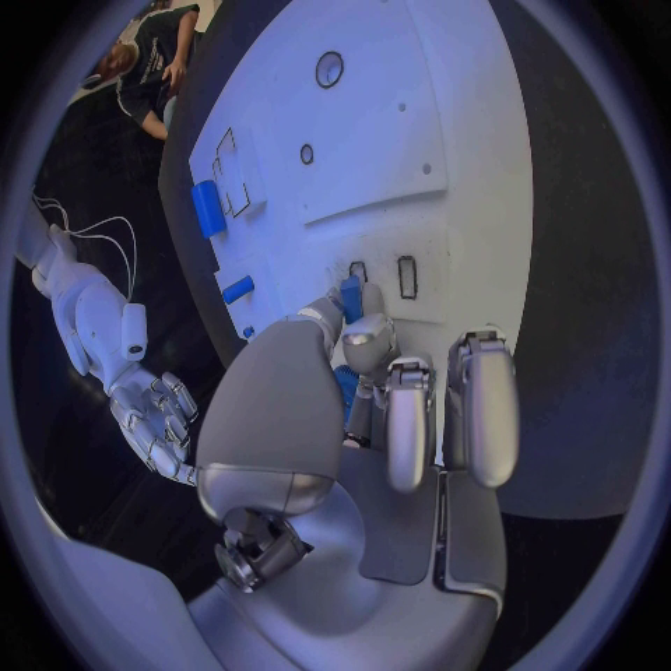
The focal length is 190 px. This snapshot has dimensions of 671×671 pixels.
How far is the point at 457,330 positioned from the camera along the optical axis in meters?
0.12

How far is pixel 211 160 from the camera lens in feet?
0.60

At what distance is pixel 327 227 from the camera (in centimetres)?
14.2

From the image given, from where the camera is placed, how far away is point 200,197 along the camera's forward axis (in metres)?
0.18

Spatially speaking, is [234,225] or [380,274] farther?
[234,225]

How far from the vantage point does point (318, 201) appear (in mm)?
129

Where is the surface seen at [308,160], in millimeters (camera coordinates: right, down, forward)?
(-23, -106, 116)

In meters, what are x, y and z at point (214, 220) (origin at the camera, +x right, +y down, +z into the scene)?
(-0.169, -0.126, 0.204)

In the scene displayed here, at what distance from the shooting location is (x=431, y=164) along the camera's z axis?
0.260ft

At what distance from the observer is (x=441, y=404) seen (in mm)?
148

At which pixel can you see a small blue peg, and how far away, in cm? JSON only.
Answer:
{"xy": [351, 297], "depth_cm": 12.6}

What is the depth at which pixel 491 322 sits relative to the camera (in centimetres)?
9.8

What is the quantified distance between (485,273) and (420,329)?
2.28 inches

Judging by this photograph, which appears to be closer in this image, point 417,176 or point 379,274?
point 417,176

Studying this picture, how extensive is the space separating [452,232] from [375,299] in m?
0.06

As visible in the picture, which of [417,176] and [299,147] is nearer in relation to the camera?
[417,176]

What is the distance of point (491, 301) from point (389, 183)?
0.287 feet

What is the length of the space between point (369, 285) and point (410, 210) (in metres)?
0.05
